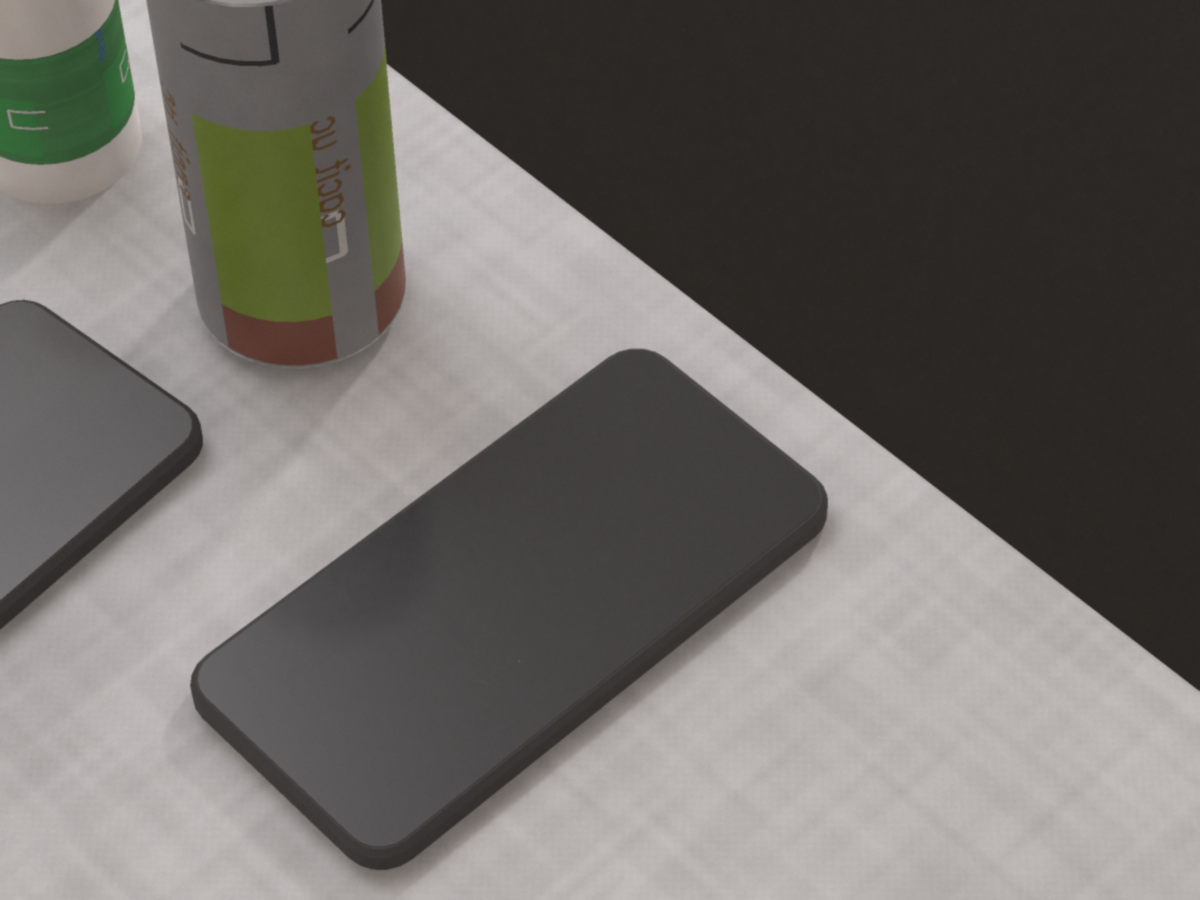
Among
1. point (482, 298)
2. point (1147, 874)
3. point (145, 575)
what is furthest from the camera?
point (482, 298)

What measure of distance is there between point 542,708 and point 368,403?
106mm

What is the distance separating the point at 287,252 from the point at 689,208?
44.8cm

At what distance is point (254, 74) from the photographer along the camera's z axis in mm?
744

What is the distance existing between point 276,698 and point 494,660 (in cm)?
5.1

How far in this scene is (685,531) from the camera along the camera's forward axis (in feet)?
2.59

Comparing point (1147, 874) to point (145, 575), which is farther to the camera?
point (145, 575)

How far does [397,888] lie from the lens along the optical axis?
2.425 ft

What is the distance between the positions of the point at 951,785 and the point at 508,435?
0.14 m

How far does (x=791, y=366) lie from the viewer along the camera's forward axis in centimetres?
123.5

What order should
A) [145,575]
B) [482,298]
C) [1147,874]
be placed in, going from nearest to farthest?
[1147,874]
[145,575]
[482,298]

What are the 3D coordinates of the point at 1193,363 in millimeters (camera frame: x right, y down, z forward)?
(186, -27, 1042)

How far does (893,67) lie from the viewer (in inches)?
42.23

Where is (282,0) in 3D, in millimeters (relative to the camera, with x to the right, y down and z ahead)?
(-69, -98, 727)

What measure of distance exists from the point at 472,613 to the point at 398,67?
0.59 meters

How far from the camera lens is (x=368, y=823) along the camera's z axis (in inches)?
29.13

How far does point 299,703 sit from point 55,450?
0.10m

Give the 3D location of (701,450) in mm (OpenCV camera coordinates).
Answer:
(25, 0, 803)

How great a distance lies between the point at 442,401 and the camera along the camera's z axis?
824mm

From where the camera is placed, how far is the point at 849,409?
122.1 cm

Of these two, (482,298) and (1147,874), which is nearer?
(1147,874)

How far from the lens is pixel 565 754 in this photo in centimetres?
76.0
